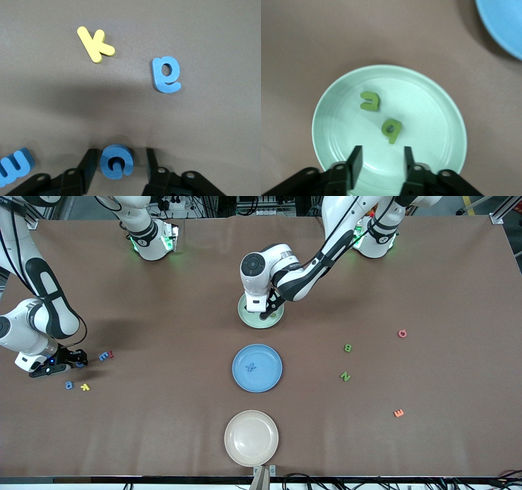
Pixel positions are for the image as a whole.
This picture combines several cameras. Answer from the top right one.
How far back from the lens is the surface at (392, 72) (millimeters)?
185
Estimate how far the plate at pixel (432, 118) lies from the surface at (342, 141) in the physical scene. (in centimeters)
13
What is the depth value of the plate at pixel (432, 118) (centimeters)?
21
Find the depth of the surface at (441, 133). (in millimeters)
207
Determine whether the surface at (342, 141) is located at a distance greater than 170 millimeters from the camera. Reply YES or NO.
YES
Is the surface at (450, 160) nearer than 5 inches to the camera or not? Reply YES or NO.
NO
